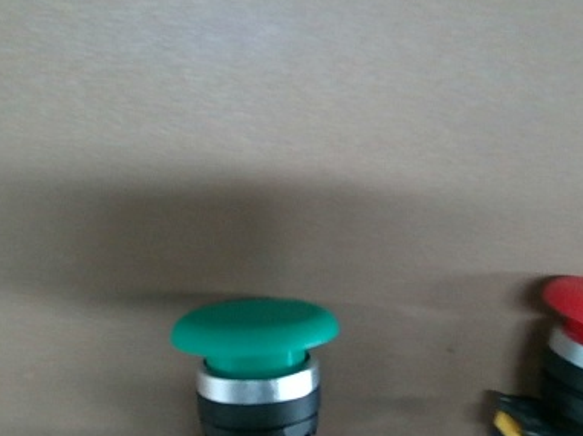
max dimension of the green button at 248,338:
3.7 cm
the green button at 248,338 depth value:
12.8 cm
